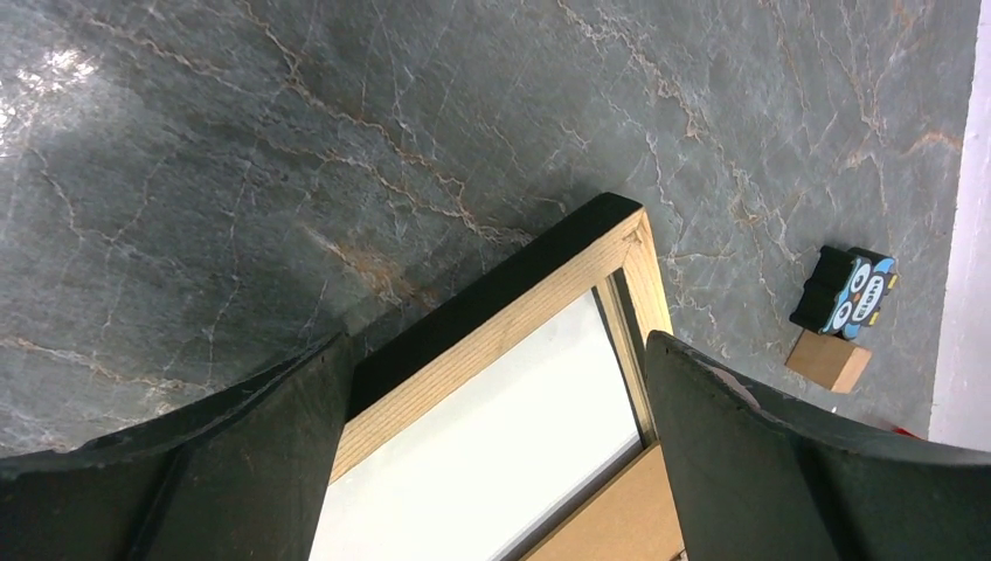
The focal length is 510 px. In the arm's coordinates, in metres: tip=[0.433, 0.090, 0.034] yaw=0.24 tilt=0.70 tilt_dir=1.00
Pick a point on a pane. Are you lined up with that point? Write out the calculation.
Pane: at (463, 484)
Going straight down, the gripper lands at: (485, 335)
Error right in the picture ≈ -0.001 m
Error up in the picture ≈ -0.077 m
Picture right, in the arm's axes = (cos(yaw), sin(yaw)) = (cos(0.24), sin(0.24)) = (0.971, 0.238)
Picture up, in the arm's axes = (-sin(yaw), cos(yaw)) = (-0.238, 0.971)
Move = error right * picture right + error up * picture up = -0.001 * (0.971, 0.238) + (-0.077) * (-0.238, 0.971) = (0.017, -0.075) m
Target = tip + move = (0.433, 0.090) + (0.017, -0.075) = (0.450, 0.015) m
Length of the move = sqrt(0.017^2 + (-0.075)^2) = 0.077 m
Lined up (within 0.02 m)? 0.077 >= 0.02, so no
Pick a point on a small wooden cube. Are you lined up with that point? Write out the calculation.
Small wooden cube: at (827, 359)
Going straight down, the gripper lands at: (485, 335)
Error right in the picture ≈ 0.228 m
Error up in the picture ≈ -0.087 m
Picture right, in the arm's axes = (cos(yaw), sin(yaw)) = (cos(0.24), sin(0.24)) = (0.971, 0.238)
Picture up, in the arm's axes = (-sin(yaw), cos(yaw)) = (-0.238, 0.971)
Move = error right * picture right + error up * picture up = 0.228 * (0.971, 0.238) + (-0.087) * (-0.238, 0.971) = (0.242, -0.030) m
Target = tip + move = (0.433, 0.090) + (0.242, -0.030) = (0.675, 0.060) m
Length of the move = sqrt(0.242^2 + (-0.030)^2) = 0.244 m
Lined up (within 0.02 m)? 0.244 >= 0.02, so no
